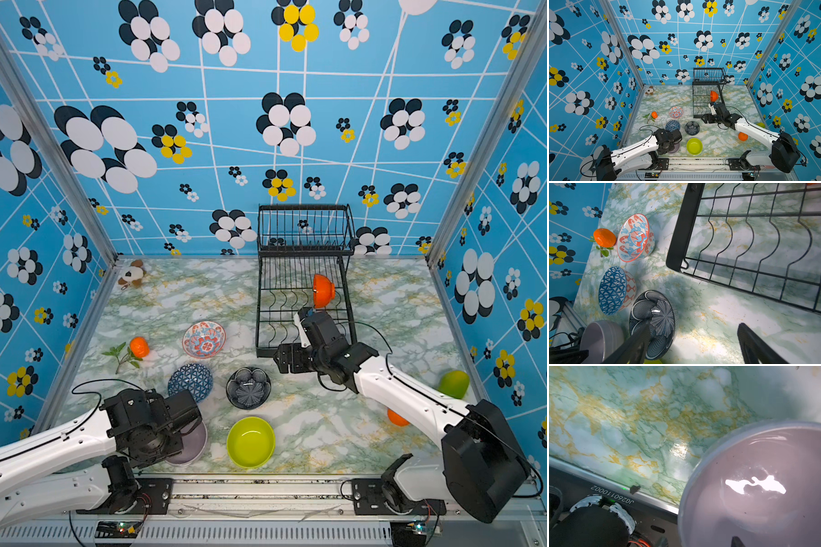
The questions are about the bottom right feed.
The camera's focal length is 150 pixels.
Question: What distance is the pale lilac bowl seen at column 789, row 507 from the camera at, in centimetres? Round it. Reply in plain English.
Answer: From the viewpoint of this photo, the pale lilac bowl seen at column 789, row 507 is 13 cm away.

Question: Is the pale lilac bowl seen at column 789, row 507 found on the right side of the jaws from the camera's view?
Answer: Yep.

